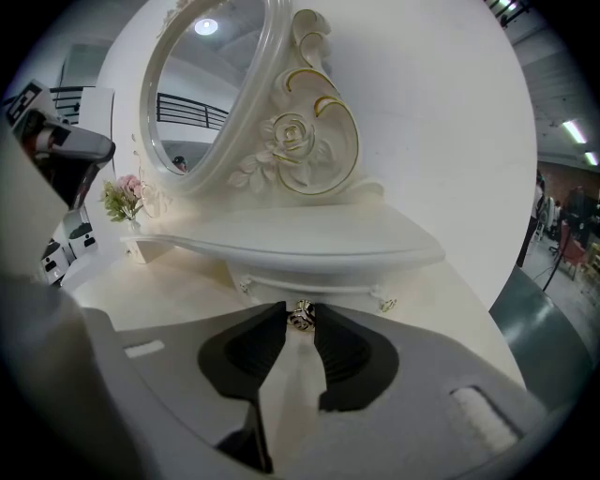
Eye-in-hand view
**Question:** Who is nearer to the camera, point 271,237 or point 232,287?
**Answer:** point 271,237

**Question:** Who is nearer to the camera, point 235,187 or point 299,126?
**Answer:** point 299,126

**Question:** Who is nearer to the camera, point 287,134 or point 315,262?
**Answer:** point 315,262

